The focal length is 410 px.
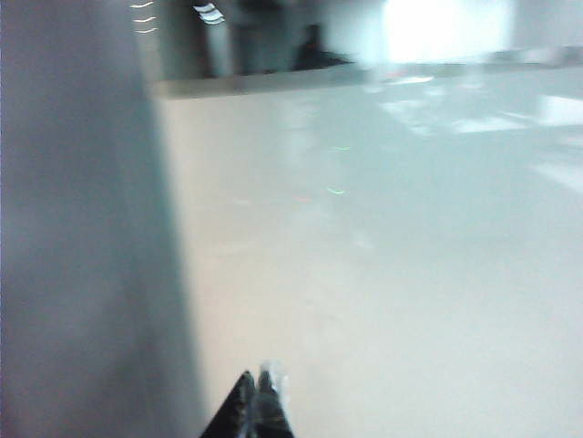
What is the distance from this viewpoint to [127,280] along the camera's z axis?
474mm

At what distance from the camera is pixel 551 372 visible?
46.7 centimetres

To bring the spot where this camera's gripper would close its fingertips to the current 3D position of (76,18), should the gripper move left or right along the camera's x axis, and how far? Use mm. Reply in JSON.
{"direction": "left", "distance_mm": 187}

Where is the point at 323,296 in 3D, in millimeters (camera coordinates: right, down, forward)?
(31, 90, 478)

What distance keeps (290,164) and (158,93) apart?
16.2cm

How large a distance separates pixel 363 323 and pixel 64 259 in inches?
13.68

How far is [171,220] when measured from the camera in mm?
478

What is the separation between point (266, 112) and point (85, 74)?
0.175 metres

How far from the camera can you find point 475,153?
0.430 m

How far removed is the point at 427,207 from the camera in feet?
1.455

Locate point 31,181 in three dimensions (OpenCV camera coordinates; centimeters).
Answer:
(-27.8, -3.8, 43.6)

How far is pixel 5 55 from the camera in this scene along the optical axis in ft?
1.274

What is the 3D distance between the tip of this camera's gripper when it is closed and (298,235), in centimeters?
37.1

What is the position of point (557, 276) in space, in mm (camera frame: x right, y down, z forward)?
(277, 62, 442)

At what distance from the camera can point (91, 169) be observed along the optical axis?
0.426 meters

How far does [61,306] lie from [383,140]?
0.416 m

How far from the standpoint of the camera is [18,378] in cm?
51.5

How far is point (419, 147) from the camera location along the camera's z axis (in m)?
0.434

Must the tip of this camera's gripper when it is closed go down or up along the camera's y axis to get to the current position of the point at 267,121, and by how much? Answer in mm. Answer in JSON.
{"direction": "up", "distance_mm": 141}

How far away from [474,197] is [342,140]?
150 millimetres

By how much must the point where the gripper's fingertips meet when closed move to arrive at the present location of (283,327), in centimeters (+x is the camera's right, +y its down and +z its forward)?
(-0.7, 9.3, 39.8)

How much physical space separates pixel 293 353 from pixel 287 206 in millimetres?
180
